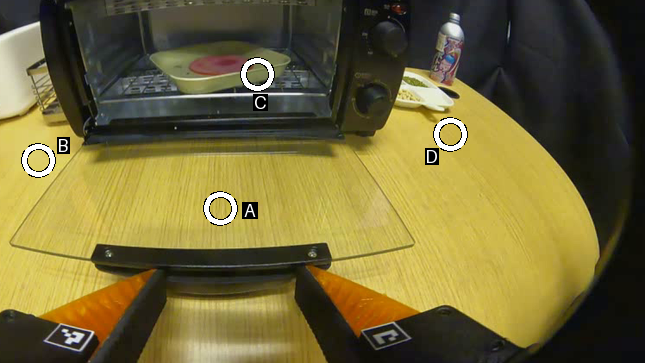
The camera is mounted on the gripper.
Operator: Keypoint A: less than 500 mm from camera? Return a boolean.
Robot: true
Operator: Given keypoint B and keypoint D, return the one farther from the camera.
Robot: keypoint D
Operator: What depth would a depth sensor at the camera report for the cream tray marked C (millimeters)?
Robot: approximately 283 mm
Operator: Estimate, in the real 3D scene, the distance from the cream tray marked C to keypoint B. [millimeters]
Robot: approximately 283 mm
